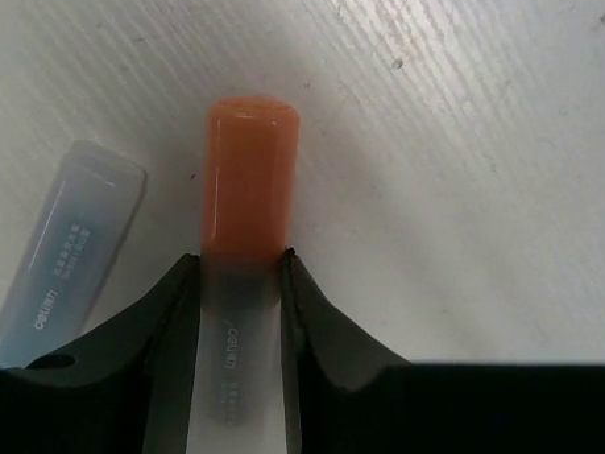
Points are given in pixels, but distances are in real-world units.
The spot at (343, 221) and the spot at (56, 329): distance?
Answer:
The distance of the spot at (343, 221) from the spot at (56, 329) is about 0.093 meters.
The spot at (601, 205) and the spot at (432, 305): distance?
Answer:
The distance of the spot at (601, 205) from the spot at (432, 305) is about 0.056 meters.
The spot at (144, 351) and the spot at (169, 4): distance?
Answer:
The distance of the spot at (144, 351) from the spot at (169, 4) is about 0.096 meters.
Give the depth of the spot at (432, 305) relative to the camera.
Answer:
The estimated depth of the spot at (432, 305) from the camera is 0.164 meters.
